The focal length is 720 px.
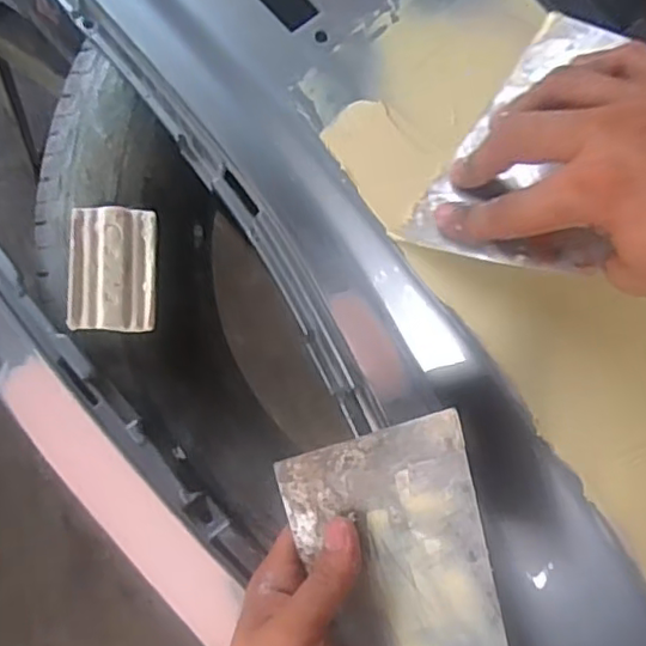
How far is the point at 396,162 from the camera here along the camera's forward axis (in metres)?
0.385

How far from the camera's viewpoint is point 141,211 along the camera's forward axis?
42.0cm

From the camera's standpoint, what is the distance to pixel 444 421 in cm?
31.0

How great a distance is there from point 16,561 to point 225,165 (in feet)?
3.486

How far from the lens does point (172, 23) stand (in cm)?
41.7

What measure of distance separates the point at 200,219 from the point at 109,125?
0.250 ft

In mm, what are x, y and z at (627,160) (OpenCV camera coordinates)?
(116, -61, 289)

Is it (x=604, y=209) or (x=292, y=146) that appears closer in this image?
(x=604, y=209)

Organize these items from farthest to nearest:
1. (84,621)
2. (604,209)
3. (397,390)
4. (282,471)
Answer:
(84,621) > (397,390) > (282,471) > (604,209)

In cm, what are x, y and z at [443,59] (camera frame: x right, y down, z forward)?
(6.4, -13.9, 40.5)

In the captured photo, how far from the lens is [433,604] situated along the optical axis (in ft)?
1.065

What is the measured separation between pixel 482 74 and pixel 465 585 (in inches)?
10.33

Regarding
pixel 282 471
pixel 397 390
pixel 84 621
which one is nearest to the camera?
pixel 282 471

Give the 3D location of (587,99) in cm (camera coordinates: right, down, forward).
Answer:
(11.2, -9.3, 32.1)

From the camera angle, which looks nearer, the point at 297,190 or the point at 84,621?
the point at 297,190

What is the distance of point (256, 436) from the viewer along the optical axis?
1.472ft

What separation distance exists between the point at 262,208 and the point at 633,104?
18.6 centimetres

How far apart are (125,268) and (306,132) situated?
0.126 m

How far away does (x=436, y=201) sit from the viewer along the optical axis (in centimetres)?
37.6

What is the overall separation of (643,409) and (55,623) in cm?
114.4

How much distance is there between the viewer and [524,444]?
364 millimetres

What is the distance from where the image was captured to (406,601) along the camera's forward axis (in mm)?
327

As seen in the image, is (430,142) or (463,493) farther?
(430,142)
